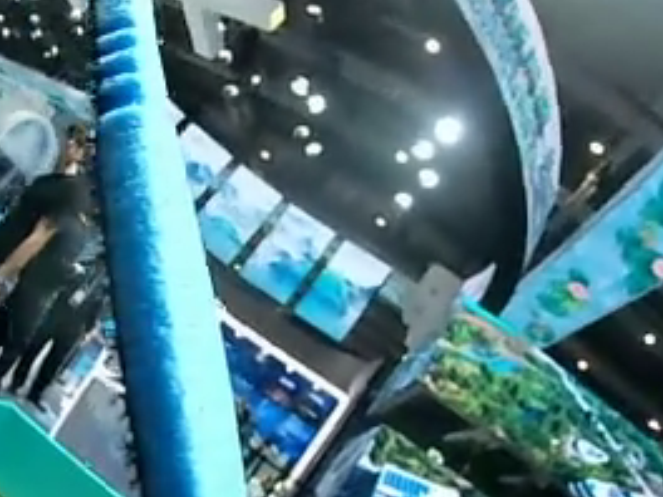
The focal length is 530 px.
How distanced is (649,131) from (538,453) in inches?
142.42

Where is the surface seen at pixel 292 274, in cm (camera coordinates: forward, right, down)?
(674.6, -49.2, 33.3)

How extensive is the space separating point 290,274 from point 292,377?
4.328 ft

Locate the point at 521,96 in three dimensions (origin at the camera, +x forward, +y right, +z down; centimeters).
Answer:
(459.8, 174.3, -147.8)

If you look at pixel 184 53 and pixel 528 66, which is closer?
pixel 528 66

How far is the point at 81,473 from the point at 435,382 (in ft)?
7.33

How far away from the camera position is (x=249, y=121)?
725.4 cm

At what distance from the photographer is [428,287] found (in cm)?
662.1

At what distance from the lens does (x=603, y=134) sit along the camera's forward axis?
484.7cm

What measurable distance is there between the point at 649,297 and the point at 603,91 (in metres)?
2.20

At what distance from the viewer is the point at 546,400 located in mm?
2679

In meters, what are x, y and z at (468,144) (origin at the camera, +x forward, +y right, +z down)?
(5.496, 1.448, -1.155)

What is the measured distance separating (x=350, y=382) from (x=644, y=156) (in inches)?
168.01

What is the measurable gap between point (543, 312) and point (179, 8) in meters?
5.75

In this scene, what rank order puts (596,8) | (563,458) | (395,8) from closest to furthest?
1. (563,458)
2. (596,8)
3. (395,8)

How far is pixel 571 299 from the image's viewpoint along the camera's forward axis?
567.5 centimetres

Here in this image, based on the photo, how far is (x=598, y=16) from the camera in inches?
156.42

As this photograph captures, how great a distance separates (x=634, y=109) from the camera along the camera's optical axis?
444.4 cm

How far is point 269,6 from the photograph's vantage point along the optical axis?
5.36 metres

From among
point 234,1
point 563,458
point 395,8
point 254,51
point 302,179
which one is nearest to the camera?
point 563,458

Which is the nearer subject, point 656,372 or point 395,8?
point 395,8

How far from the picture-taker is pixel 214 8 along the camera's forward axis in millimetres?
5521

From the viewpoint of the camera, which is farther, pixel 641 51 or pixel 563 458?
pixel 641 51
